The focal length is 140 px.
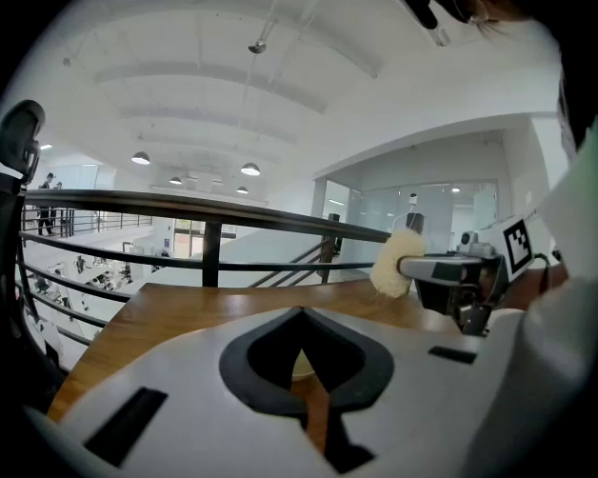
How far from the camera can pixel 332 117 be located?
2487 millimetres

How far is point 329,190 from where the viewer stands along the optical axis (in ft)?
13.956

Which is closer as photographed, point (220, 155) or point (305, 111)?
point (305, 111)

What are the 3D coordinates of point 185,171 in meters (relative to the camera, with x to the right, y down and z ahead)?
(-5.196, -3.058, 5.152)

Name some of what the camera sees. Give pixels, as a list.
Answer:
- bowl (298, 368)

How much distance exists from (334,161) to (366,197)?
7.499ft

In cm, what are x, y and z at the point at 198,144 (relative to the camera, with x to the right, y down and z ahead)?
(-354.0, -333.7, 386.5)

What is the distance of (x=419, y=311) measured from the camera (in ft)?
1.413

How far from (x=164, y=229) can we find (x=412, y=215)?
9543 millimetres

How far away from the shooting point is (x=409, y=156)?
2489 millimetres

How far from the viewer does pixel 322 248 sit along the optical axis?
108.79 inches

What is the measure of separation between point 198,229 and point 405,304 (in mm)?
8957

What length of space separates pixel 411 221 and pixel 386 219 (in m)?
2.587

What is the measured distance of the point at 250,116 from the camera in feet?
9.927

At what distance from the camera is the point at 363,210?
428.4 centimetres

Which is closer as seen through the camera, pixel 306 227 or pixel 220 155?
pixel 306 227

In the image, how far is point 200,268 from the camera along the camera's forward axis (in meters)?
0.476

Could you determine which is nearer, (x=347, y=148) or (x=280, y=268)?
(x=280, y=268)
